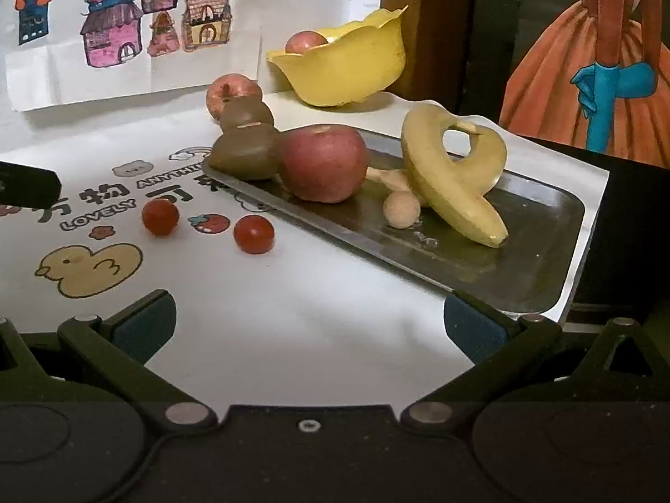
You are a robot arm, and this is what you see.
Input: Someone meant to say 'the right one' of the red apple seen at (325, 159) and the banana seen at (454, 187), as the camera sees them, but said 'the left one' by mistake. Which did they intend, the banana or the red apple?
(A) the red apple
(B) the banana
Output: B
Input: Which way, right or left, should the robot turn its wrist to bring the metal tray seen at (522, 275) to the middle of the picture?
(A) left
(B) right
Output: B
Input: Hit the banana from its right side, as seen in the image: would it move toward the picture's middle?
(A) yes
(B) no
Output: A
